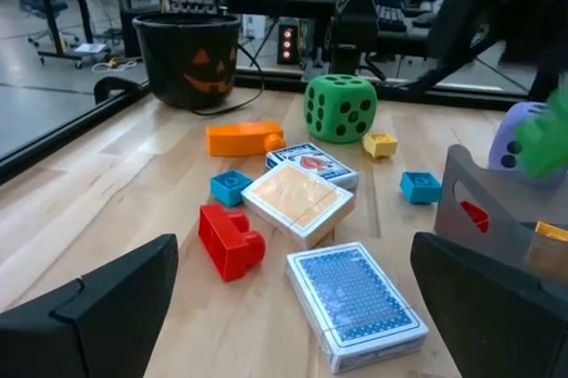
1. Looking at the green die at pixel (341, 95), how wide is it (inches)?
4.0 inches
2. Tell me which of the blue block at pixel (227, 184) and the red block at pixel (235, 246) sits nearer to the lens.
The red block
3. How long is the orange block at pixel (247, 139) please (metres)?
0.100 metres
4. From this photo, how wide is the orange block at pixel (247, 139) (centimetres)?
4.4 centimetres
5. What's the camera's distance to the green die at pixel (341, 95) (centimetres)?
46.9 centimetres
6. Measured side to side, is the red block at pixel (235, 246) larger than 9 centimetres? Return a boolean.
False
